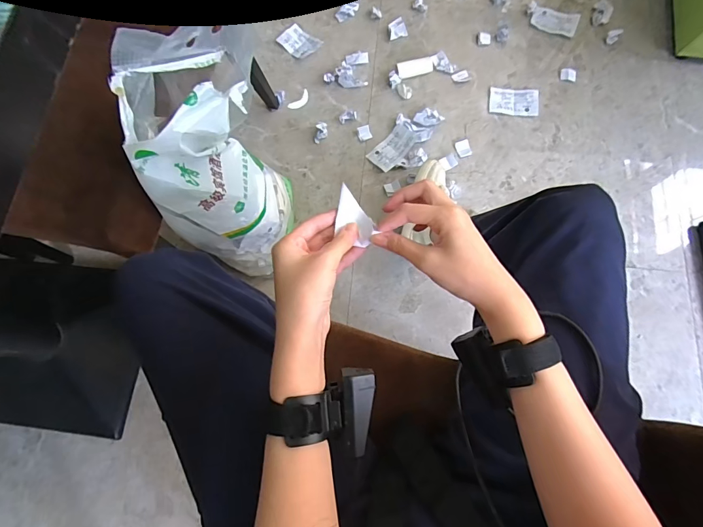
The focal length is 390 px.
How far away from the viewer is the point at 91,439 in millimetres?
833

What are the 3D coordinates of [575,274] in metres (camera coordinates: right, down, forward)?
(0.240, 0.012, 0.413)

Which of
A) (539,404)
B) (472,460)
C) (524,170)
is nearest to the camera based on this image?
(539,404)

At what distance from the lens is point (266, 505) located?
0.927ft

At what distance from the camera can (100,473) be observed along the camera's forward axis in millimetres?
819

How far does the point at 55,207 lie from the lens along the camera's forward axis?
0.524m

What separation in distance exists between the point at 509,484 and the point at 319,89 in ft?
3.411

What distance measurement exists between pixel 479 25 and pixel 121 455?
1414 millimetres

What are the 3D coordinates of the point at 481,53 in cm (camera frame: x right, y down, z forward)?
(36.7, -59.2, 109.2)

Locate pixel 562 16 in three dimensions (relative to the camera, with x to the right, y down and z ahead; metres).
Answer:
(0.606, -0.708, 1.113)

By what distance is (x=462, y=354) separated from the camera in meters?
0.360

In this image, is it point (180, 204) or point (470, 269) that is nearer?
point (470, 269)

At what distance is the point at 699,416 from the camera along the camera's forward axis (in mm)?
825

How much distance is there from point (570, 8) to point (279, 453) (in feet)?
4.683

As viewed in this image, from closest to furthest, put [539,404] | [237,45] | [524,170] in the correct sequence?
[539,404] < [237,45] < [524,170]

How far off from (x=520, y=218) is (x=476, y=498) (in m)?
0.346

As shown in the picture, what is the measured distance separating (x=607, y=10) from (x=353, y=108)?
790mm

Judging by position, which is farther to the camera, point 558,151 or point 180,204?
point 558,151

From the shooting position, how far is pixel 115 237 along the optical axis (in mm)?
525

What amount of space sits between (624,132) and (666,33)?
0.341 meters

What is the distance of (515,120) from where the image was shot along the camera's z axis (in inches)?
40.72

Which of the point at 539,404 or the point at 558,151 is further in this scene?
the point at 558,151

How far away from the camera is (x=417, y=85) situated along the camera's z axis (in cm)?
107.8
